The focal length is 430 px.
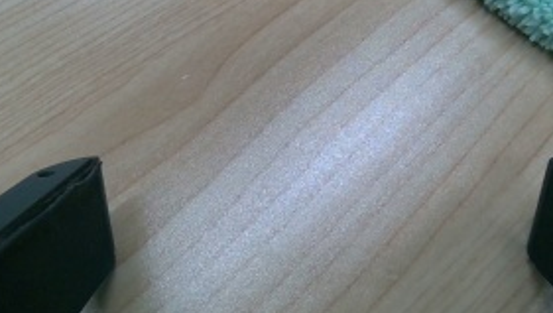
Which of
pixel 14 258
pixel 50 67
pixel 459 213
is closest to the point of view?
pixel 14 258

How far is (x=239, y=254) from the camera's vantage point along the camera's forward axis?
0.096m

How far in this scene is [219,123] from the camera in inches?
4.36

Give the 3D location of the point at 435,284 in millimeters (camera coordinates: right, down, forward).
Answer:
(35, 28, 91)

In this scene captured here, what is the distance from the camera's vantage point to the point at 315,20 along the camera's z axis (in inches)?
4.92

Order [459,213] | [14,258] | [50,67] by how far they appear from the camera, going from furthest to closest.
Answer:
[50,67] > [459,213] > [14,258]

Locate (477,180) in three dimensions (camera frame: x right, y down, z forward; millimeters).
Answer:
(49, 6, 102)

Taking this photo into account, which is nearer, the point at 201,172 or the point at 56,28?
the point at 201,172

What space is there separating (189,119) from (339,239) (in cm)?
4.9

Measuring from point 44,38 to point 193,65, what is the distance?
4.4cm

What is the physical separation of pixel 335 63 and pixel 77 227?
0.077 meters

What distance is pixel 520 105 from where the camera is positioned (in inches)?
4.36

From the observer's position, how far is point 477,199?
0.100 m

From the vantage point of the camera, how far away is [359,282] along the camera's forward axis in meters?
0.092

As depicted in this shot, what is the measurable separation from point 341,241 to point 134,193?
0.050 metres

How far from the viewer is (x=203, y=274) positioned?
9.4 centimetres

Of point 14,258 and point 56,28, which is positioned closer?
point 14,258

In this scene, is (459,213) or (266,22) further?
(266,22)

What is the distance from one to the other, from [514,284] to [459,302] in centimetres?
1.3

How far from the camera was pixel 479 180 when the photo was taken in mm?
102

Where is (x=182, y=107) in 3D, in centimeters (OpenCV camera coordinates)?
(-2.4, -1.3, 11.3)

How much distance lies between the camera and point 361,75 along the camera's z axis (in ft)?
0.381

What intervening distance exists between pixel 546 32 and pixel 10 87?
14.6 centimetres
